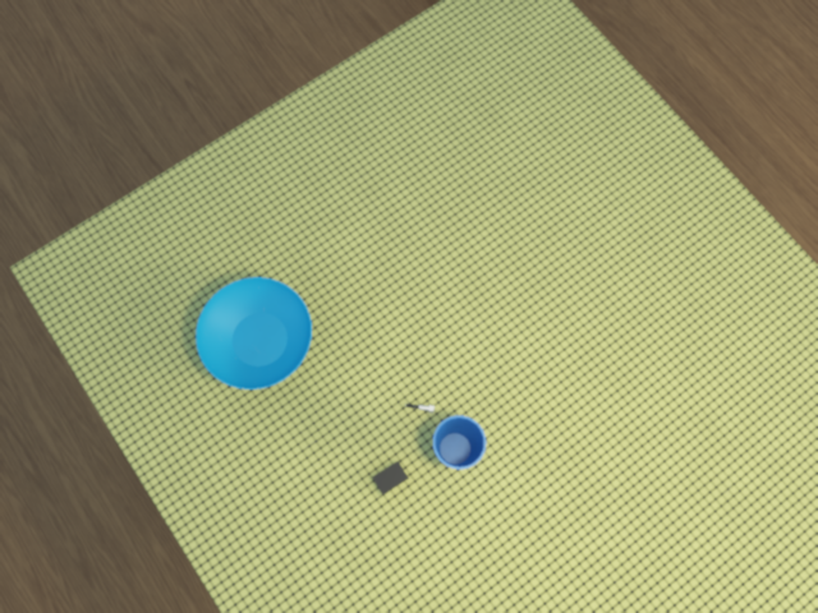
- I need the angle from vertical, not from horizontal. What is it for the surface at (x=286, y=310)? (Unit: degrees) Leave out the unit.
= 50
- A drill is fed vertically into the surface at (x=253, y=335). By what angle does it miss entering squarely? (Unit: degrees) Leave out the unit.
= 0
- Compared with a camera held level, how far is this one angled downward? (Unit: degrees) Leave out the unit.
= 74
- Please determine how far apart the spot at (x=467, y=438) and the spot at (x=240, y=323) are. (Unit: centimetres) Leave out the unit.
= 40.4
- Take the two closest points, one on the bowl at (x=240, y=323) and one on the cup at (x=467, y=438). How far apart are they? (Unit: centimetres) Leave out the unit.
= 23.2
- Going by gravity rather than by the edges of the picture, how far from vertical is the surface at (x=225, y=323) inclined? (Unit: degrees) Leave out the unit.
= 51
